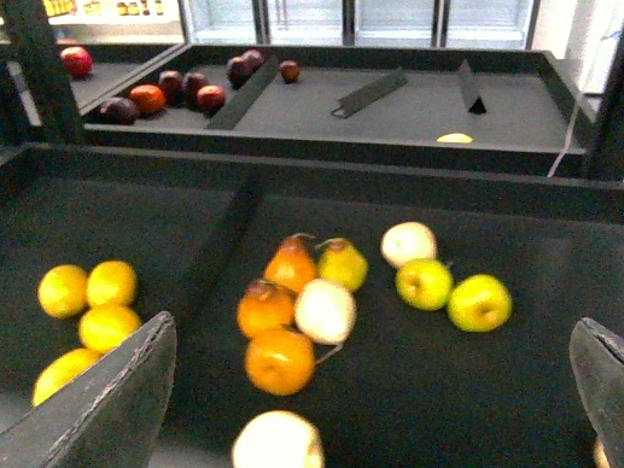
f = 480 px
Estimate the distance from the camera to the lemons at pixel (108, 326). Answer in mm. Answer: 610 millimetres
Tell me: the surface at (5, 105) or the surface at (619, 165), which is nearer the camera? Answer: the surface at (619, 165)
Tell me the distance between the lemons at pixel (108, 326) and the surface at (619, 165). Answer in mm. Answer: 845 millimetres
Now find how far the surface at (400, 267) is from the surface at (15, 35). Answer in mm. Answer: 840 millimetres
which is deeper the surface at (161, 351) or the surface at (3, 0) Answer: the surface at (3, 0)
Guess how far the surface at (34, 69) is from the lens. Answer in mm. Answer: 958 millimetres
